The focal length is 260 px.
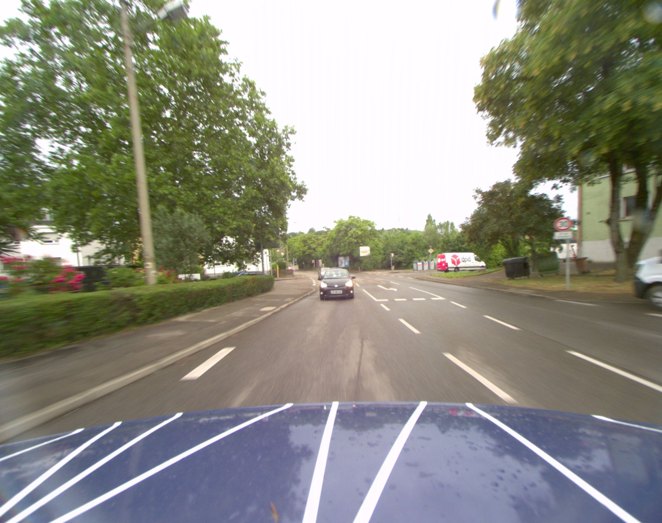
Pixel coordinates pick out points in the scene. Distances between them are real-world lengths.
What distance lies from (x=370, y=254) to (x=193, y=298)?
42901mm

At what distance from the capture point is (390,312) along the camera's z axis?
8795 millimetres

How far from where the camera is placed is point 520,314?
7.61 m

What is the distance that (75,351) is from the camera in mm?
5501

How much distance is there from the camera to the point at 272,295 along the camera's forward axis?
15140 millimetres

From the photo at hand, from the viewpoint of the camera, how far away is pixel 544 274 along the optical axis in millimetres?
15132

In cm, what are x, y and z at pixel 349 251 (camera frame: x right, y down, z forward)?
(385, -190, 5311)

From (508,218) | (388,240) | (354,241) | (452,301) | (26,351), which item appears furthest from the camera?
(388,240)

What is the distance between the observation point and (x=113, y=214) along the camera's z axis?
11.2 meters

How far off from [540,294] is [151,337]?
562 inches

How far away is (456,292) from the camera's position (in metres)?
14.1

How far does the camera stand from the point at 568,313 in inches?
296

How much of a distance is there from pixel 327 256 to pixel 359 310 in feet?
190

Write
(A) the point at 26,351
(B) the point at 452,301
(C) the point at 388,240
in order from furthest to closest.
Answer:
1. (C) the point at 388,240
2. (B) the point at 452,301
3. (A) the point at 26,351

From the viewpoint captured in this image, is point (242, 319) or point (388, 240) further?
point (388, 240)

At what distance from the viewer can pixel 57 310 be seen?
520cm

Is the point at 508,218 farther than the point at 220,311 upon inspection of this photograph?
Yes

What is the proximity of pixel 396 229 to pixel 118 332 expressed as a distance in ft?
215

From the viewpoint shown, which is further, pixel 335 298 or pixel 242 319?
pixel 335 298

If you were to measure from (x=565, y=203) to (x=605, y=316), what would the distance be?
11255mm

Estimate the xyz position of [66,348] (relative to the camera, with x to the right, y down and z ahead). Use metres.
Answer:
(-5.59, 1.84, 5.55)

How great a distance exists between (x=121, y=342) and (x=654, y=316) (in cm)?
1339

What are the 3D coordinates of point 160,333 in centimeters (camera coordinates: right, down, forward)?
(-456, 194, 701)
